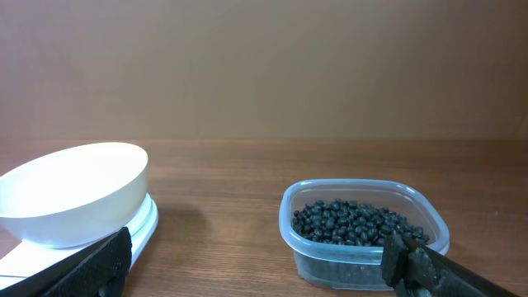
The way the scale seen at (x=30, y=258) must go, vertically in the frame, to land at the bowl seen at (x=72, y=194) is up.
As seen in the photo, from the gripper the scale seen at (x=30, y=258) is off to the left.
